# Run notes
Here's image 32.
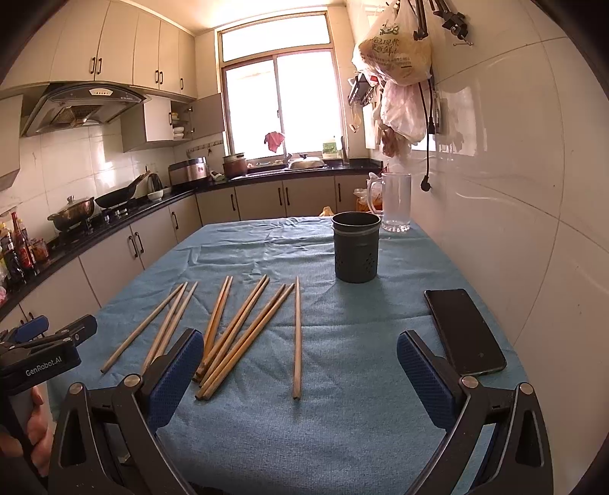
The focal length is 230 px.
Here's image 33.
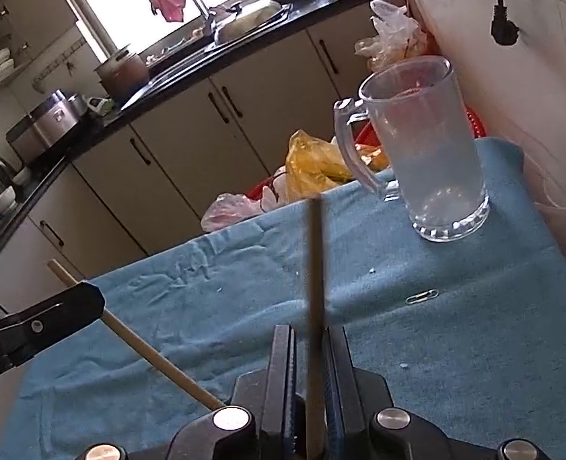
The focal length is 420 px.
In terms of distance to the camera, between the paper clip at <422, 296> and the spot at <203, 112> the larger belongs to the spot at <203, 112>.
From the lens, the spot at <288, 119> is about 1412 mm away.
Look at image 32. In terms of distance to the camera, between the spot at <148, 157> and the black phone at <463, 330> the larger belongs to the spot at <148, 157>.
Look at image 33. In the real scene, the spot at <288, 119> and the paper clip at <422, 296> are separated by 1177 mm, point to point.
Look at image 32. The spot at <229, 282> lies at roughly 408 mm from the camera.
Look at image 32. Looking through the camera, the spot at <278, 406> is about 192 mm away.
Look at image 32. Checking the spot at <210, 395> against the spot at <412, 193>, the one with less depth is the spot at <210, 395>.
